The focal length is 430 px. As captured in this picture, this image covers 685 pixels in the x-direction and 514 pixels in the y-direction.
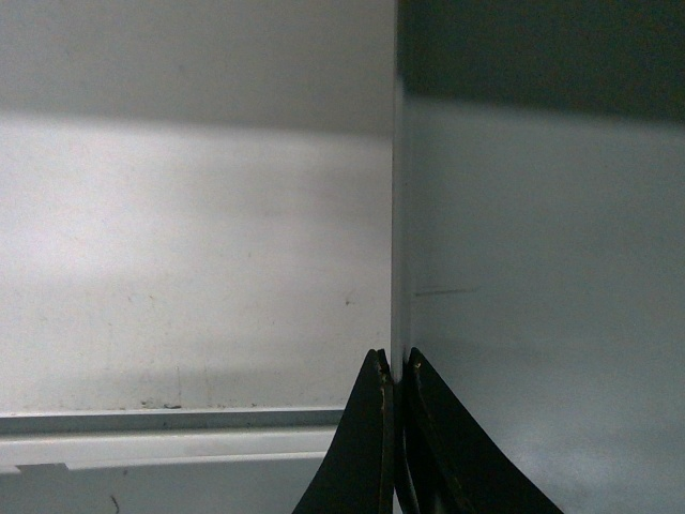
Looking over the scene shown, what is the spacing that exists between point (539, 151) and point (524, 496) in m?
0.095

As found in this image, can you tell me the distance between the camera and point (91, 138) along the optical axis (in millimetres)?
203

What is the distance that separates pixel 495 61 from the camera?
0.407ft

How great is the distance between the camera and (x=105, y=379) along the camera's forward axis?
17.4cm

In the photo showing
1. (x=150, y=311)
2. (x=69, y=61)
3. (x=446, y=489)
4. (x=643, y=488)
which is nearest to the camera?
(x=446, y=489)

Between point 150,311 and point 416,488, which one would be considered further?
point 150,311

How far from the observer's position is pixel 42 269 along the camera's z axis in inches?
7.17

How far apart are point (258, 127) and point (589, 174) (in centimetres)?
15.1

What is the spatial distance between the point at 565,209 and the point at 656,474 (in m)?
0.072

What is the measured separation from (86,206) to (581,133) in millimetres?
197

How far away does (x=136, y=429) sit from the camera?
154 millimetres

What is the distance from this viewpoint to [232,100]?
0.219m

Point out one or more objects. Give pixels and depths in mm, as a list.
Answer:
- tray (535, 269): 116 mm
- shelf (192, 269): 188 mm

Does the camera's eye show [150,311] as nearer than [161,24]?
Yes

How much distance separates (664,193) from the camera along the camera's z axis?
0.426 feet

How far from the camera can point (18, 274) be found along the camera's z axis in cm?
18.0

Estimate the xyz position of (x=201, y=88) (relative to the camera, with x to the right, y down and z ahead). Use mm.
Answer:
(-75, -90, 219)

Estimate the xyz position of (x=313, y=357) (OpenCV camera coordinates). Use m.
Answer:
(-0.016, 0.037, 0.181)
